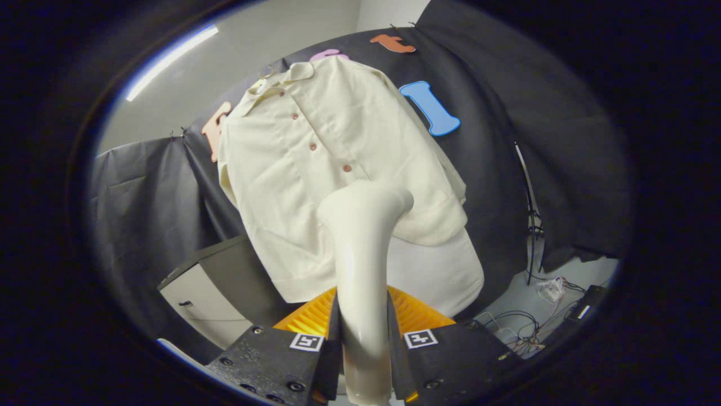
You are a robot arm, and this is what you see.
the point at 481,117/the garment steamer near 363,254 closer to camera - the garment steamer near 363,254
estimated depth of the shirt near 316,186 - 0.31 m
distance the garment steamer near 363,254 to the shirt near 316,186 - 0.22 m
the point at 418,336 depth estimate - 0.06 m
